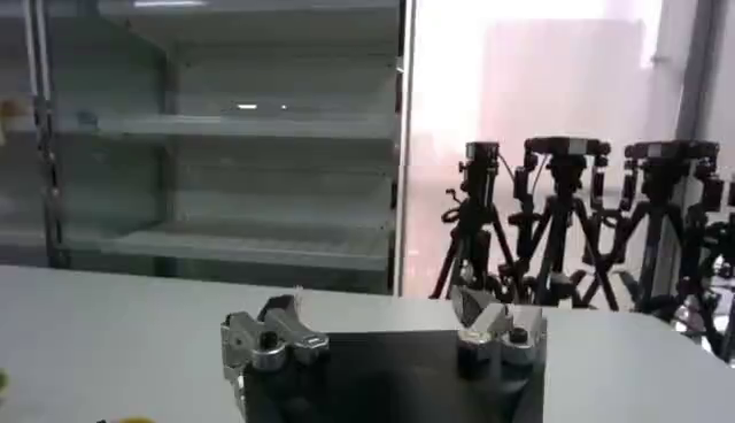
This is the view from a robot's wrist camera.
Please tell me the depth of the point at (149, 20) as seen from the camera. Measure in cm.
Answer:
Somewhere near 117.3 centimetres.
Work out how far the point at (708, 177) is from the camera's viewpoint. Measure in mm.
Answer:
Close to 943 millimetres.
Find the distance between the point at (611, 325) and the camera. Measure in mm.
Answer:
I'd estimate 523 millimetres.
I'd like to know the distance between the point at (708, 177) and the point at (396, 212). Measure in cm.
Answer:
Approximately 78.7 centimetres.
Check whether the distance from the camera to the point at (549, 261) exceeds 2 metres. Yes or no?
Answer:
No.
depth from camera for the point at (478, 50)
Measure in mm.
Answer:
Close to 1445 millimetres.
